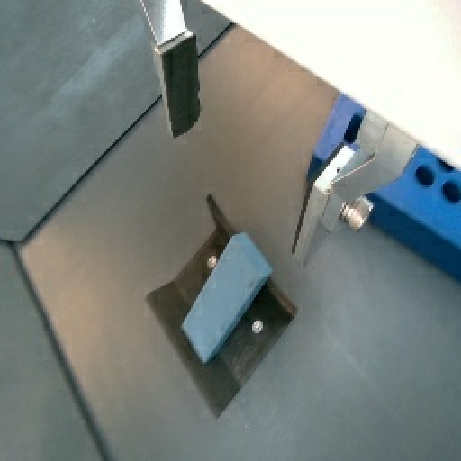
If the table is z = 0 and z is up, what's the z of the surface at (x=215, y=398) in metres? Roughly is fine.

0.03

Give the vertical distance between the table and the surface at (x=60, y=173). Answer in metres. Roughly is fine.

0.02

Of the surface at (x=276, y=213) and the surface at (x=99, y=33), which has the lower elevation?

surface at (x=276, y=213)

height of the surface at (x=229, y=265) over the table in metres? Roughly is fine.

0.08

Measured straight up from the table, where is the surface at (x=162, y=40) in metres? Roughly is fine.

0.23

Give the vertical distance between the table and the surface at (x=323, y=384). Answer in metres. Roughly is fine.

0.00

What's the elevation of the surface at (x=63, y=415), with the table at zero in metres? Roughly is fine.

0.02

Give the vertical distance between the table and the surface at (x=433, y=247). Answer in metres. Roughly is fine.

0.03

